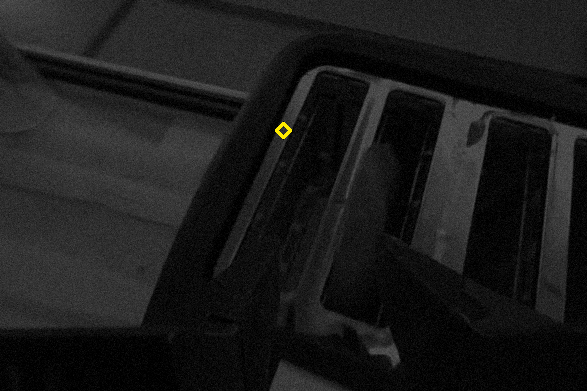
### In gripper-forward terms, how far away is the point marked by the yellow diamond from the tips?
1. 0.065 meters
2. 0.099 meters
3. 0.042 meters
2

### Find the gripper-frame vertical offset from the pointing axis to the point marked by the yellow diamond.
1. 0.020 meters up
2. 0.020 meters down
1

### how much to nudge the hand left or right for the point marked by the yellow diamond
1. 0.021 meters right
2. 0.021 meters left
2

